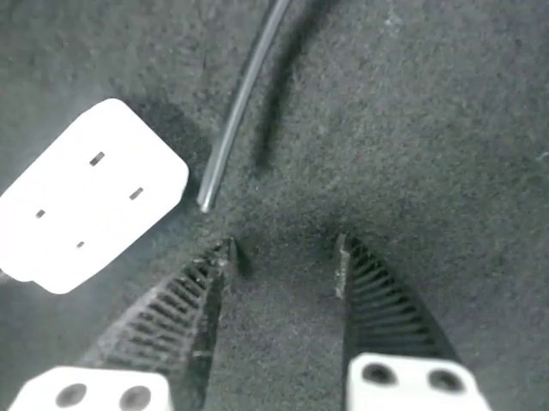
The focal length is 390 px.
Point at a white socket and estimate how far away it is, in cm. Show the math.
Pixel: (90, 193)
Endpoints: (36, 159), (125, 248)
Span in the image = sqrt((125 - 36)^2 + (248 - 159)^2) = 126 px
Physical span ≈ 3.6 cm
Depth = focal length * physical span / span in the image = 390 * 3.6 / 126 = 11.1 cm
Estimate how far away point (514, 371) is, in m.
0.139
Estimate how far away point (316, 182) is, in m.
0.121
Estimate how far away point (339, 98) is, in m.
0.113
